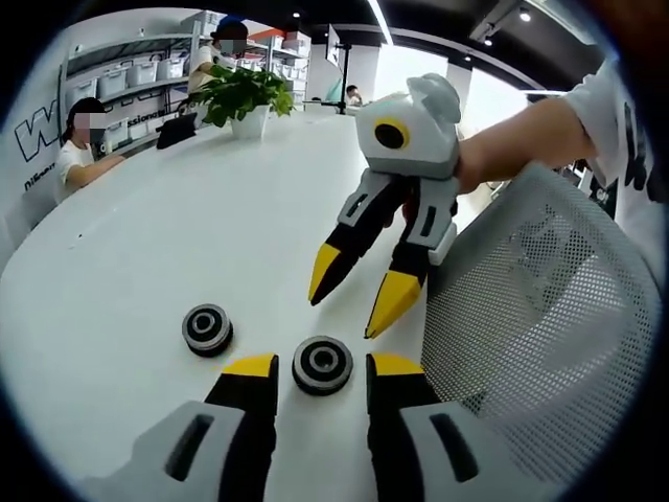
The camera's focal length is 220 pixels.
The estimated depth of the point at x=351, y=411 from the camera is 127 millimeters.
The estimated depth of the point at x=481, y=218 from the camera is 207 millimeters.
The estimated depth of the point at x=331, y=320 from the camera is 186 millimeters.
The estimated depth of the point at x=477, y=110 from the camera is 3089 millimeters.
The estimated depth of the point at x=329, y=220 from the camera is 304 millimeters.
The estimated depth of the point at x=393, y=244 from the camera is 276 millimeters.
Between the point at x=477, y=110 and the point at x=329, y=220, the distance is 5053 millimeters.
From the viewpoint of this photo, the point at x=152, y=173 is 448 millimeters away.
